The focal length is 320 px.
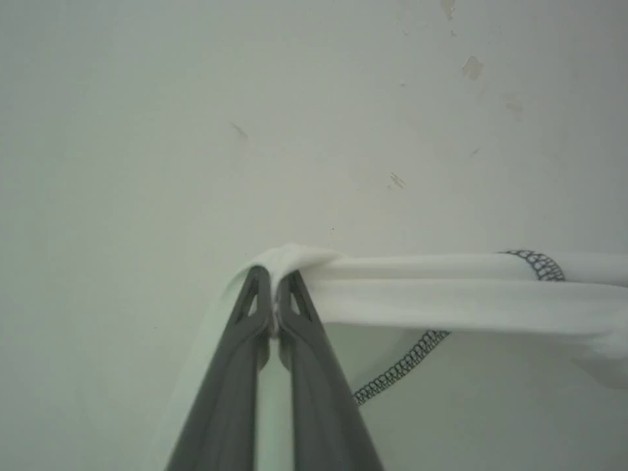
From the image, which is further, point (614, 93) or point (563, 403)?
point (563, 403)

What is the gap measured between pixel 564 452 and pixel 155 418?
1.266ft

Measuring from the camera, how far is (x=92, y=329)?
229 mm

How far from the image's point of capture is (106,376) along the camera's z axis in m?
0.24

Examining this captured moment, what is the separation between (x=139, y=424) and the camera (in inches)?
9.88

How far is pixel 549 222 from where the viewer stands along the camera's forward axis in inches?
11.30

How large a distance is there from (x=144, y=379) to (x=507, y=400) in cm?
31.8

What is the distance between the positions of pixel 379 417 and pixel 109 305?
24.1cm

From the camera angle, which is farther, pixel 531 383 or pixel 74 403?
pixel 531 383

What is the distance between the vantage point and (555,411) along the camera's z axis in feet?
1.03

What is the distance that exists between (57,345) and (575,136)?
427mm

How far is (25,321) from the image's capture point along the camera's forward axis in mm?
215

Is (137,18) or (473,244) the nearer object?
(137,18)

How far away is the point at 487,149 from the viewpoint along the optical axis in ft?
0.78

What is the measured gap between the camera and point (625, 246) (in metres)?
0.29

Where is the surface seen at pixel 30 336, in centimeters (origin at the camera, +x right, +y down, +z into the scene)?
(-21.6, 7.8, 22.0)

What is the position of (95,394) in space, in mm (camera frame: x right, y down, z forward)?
(-175, 128, 241)
